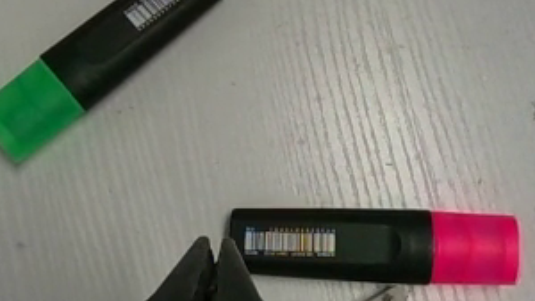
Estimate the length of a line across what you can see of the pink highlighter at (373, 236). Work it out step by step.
True size ≈ 2.5 cm
Opposite edges: (372, 280), (374, 210)
Size in the image = √((374 - 372)² + (280 - 210)²) = 70 px
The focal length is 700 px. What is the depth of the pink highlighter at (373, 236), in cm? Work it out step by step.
Depth = focal length × true size / size in the image = 700 × 2.5 / 70 = 25.0 cm
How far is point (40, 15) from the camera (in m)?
0.278
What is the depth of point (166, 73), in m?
0.275
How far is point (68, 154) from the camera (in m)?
0.270
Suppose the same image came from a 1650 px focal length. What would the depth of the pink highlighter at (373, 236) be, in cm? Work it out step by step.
Depth = focal length × true size / size in the image = 1650 × 2.5 / 70 = 58.9 cm
